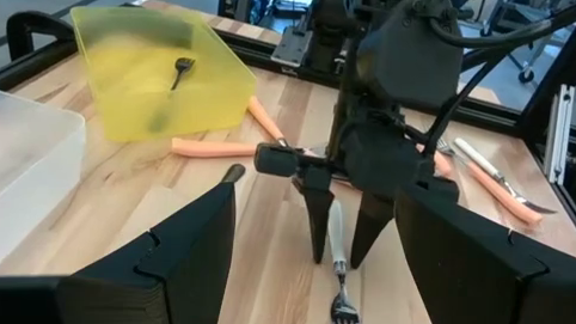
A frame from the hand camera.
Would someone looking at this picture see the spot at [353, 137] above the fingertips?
Yes.
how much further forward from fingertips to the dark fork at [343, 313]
5.9 in in the pointing direction.
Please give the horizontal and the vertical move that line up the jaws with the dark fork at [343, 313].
You'd go 1.6 in right and 7.6 in down.
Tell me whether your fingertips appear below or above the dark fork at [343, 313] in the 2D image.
In the 2D image, the fingertips are above the dark fork at [343, 313].
